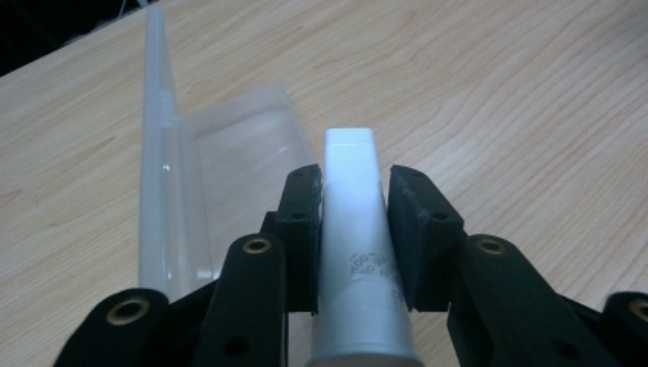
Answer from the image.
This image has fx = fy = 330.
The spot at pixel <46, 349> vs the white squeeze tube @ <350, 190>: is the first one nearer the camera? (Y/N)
N
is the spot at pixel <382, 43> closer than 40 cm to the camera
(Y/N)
Y
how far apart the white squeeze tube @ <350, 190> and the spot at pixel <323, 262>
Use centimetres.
2.9 cm
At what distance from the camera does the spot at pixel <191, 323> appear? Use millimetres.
67 mm
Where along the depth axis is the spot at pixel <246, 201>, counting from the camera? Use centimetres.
19.4 cm
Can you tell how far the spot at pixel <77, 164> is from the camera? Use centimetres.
24.1 cm
